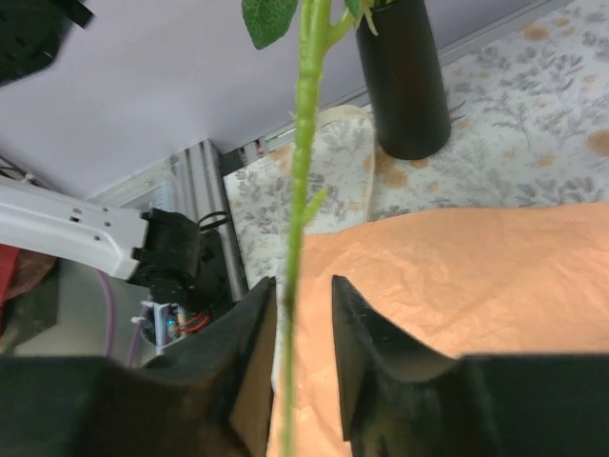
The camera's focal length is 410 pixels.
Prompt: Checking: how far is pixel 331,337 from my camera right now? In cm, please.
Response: 46.2 centimetres

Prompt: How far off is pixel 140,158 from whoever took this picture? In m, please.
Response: 0.737 metres

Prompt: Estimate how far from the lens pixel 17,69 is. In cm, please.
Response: 23.2 centimetres

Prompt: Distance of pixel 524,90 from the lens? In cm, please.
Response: 54.8 centimetres

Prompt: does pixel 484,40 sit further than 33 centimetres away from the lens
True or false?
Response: true

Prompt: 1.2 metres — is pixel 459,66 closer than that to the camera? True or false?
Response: true

